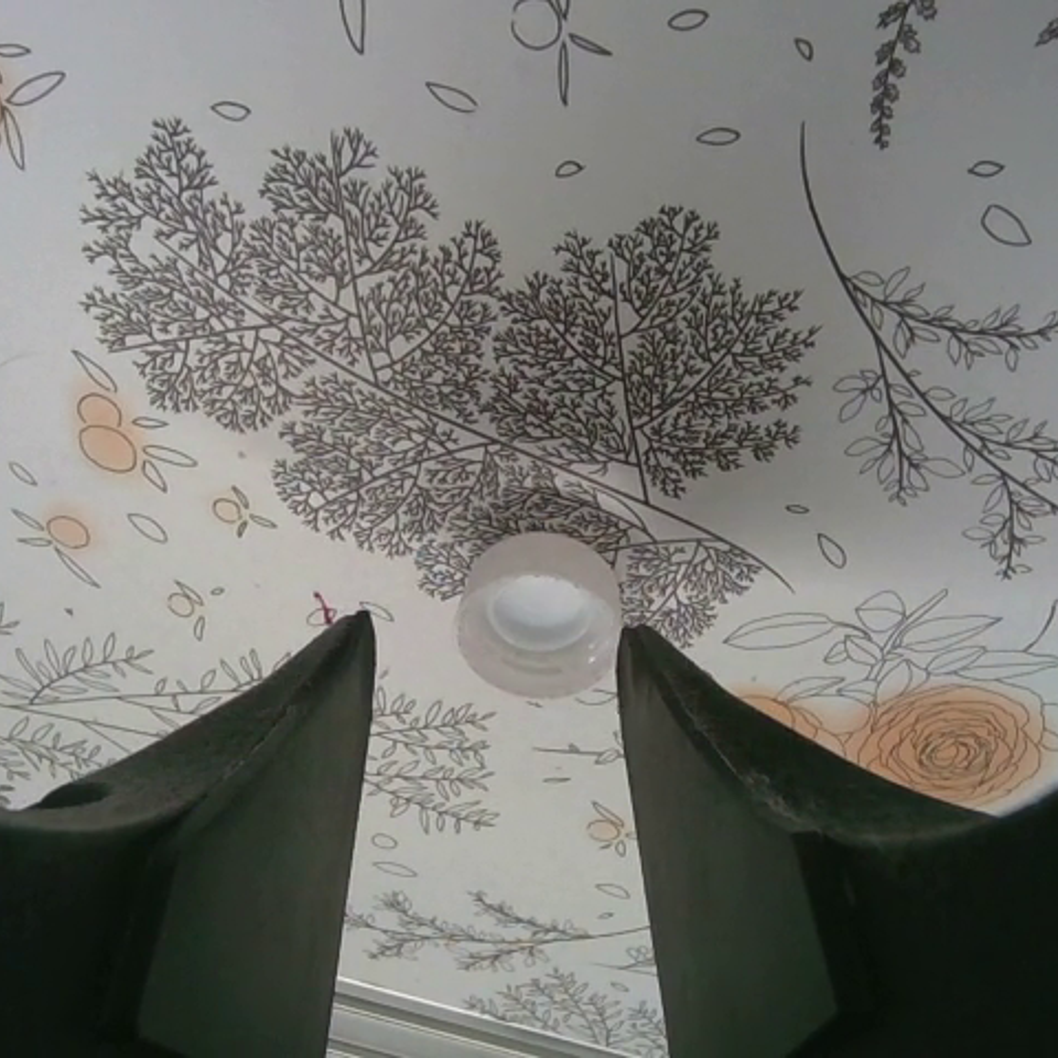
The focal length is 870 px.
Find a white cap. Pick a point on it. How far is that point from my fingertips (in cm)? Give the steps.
Where the fingertips would meet: pixel (494, 637), depth ≈ 14.9 cm
White cap: pixel (541, 611), depth ≈ 16.0 cm
Forward = object depth - fingertip depth = 16.0 - 14.9 = 1.1 cm
Right of the fingertips ≈ 0.8 cm
Down from the fingertips ≈ -0.3 cm
Total distance = √(forward² + right² + down²) = √(1.1² + 0.8² + (-0.3)²) = 1.4 cm
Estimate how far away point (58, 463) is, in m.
0.166
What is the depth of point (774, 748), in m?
0.089
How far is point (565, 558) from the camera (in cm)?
15.9
